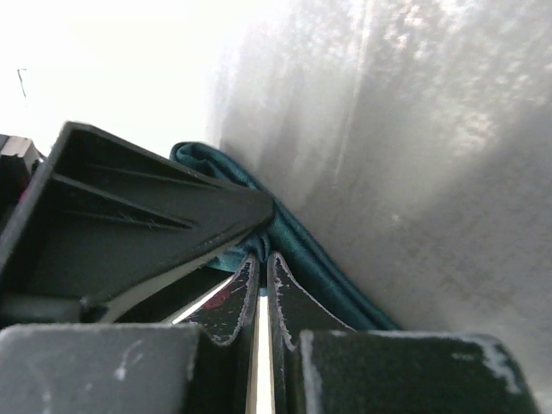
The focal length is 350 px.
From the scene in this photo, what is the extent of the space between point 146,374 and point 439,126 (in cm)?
8.7

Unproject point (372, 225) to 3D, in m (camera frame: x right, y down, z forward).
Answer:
(0.032, 0.006, 0.116)

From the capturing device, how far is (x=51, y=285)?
0.098 m

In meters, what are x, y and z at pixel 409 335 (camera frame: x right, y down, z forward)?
(0.013, 0.013, 0.035)

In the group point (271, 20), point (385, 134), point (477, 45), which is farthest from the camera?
point (271, 20)

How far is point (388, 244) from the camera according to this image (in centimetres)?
11.3

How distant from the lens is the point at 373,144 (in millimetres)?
106

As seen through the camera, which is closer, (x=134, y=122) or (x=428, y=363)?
(x=428, y=363)

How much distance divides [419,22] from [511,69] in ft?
0.080

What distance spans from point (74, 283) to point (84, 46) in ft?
0.878

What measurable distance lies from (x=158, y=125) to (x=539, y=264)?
207 mm

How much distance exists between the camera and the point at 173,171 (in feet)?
0.436

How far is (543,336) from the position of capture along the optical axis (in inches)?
3.35

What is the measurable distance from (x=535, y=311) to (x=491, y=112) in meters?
0.050

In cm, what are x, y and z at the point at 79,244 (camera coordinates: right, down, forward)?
(-6.2, 1.2, 10.8)

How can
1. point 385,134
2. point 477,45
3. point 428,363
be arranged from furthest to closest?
1. point 385,134
2. point 477,45
3. point 428,363

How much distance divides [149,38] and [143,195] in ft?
0.385

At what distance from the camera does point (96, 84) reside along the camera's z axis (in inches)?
11.69

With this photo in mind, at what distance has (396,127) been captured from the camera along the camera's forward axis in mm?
99

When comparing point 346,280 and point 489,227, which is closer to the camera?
point 489,227

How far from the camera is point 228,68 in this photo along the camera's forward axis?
0.490ft

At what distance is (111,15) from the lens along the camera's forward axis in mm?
228

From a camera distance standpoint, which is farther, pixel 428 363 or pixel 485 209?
pixel 485 209
